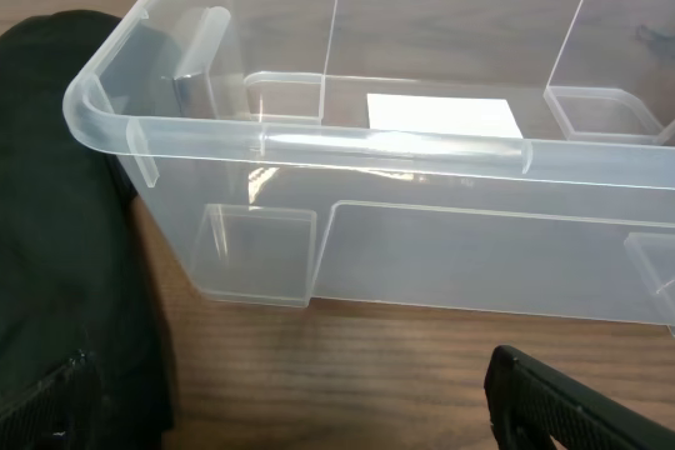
In its own camera frame, must the tool tip rise or drop to point straight at the container seen at column 408, row 151?
[a] down
[b] up
Answer:
b
how far to the black garment seen at column 13, row 275 from the fingertips
[a] 0.114 m
[b] 0.067 m
[c] 0.194 m
[d] 0.040 m
Answer:
c
How far is the container seen at column 408, row 151 beyond where the jaws currently end, along the gripper axis?
[a] 0.091 m
[b] 0.043 m
[c] 0.010 m
[d] 0.020 m
Answer:
b
Must the jaws be moved left so they line up with the container seen at column 408, row 151?
[a] Yes
[b] No
Answer:
b
